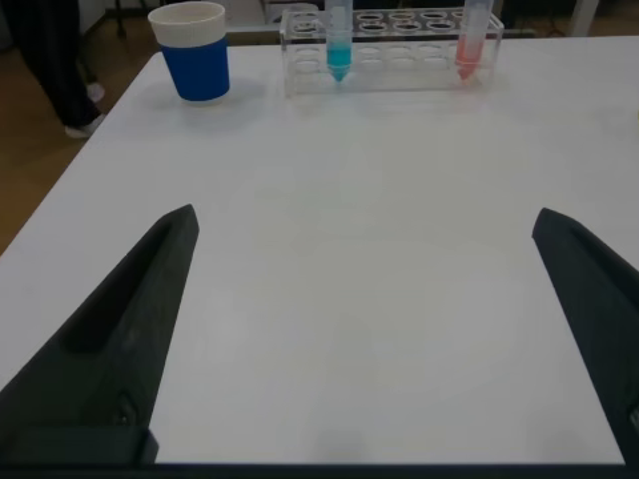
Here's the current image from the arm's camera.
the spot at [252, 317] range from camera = 27.6 centimetres
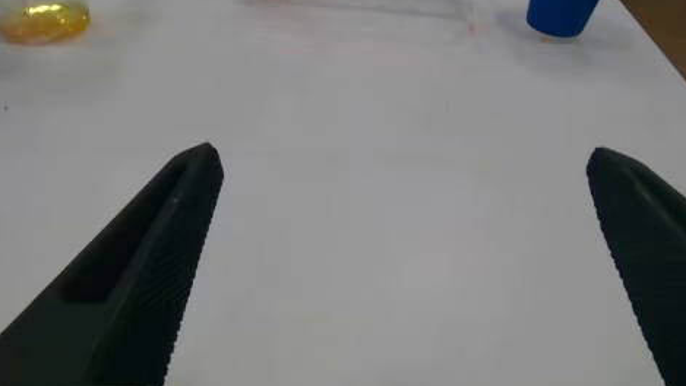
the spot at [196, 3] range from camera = 49.0 centimetres
